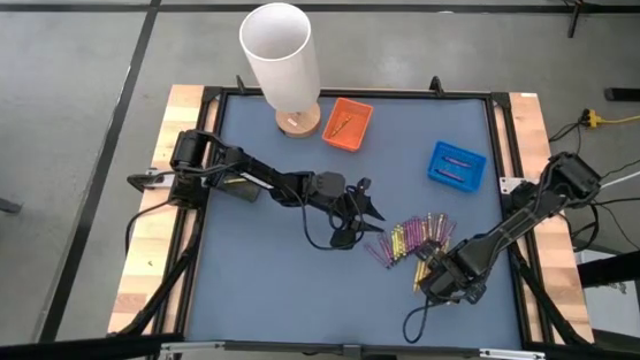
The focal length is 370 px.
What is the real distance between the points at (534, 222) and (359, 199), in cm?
35.6
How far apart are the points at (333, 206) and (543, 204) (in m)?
0.444
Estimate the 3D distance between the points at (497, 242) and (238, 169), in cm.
52.1
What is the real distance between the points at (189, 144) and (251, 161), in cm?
12.3
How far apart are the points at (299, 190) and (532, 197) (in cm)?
48.8
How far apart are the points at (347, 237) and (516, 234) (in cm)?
35.9
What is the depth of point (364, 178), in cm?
92.6
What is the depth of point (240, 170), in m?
0.730
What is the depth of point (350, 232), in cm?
85.4
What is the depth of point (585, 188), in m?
0.655
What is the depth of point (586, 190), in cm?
65.4
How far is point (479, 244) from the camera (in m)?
0.717
